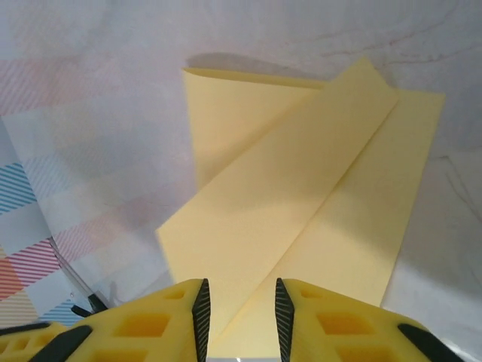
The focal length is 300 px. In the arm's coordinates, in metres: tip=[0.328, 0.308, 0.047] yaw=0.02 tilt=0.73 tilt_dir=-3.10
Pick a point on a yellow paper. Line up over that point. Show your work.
Yellow paper: at (250, 207)
Where the gripper would land: (303, 239)
Gap right in the image: about -0.025 m
Gap up in the image: about 0.005 m
Image right, in the arm's axes = (cos(yaw), sin(yaw)) = (cos(0.02), sin(0.02)) = (1.000, 0.020)
Image up, in the arm's axes = (-sin(yaw), cos(yaw)) = (-0.020, 1.000)
Move = gap right * image right + gap up * image up = -0.025 * (1.000, 0.020) + 0.005 * (-0.020, 1.000) = (-0.025, 0.005) m
Target = tip + move = (0.328, 0.308) + (-0.025, 0.005) = (0.303, 0.313) m
Length of the move = sqrt((-0.025)^2 + 0.005^2) = 0.025 m
Lined up to begin with (within 0.02 m)? 0.025 >= 0.02, so no
